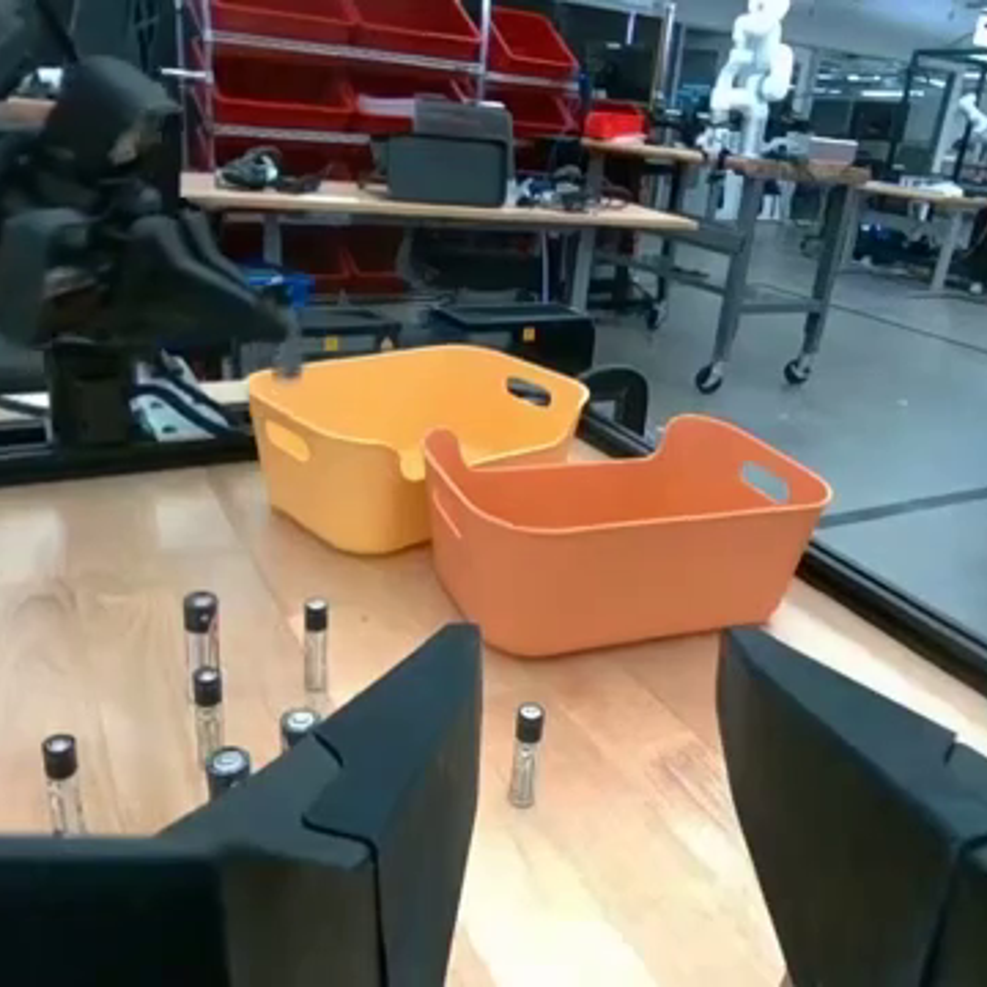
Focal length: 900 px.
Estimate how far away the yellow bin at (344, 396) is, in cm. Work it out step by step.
Actual size: about 20.2 cm
Opposite edges: (265, 470), (574, 424)
Size in the image = sqrt((574 - 265)^2 + (470 - 424)^2) = 312 px
Depth = focal length * actual size / size in the image = 900 * 20.2 / 312 = 58.3 cm
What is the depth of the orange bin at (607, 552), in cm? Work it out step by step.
Actual size: about 19.6 cm
Opposite edges: (435, 547), (815, 522)
Size in the image = sqrt((815 - 435)^2 + (547 - 522)^2) = 381 px
Depth = focal length * actual size / size in the image = 900 * 19.6 / 381 = 46.3 cm
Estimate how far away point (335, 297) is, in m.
3.326
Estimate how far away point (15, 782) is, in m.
0.336
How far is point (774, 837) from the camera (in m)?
0.087
